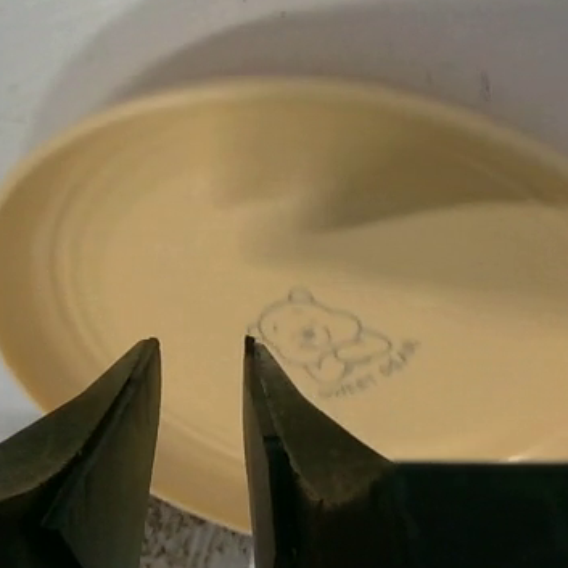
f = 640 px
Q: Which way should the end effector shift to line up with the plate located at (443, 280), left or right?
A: The plate located at (443, 280)? right.
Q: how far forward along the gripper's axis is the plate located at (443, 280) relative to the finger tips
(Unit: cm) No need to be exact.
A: About 3cm along the axis.
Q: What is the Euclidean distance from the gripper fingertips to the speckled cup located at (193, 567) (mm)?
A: roughly 186mm
